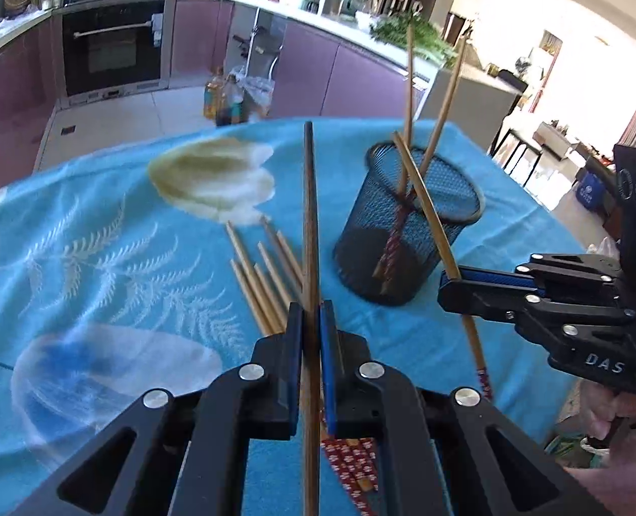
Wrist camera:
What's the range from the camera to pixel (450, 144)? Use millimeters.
Approximately 488 mm
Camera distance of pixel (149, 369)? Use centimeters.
Approximately 16.2 cm
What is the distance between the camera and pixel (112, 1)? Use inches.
Approximately 44.9 in
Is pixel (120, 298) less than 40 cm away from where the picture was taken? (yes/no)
Yes
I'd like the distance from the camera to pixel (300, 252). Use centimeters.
Approximately 25.4 cm
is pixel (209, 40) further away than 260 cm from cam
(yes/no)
No
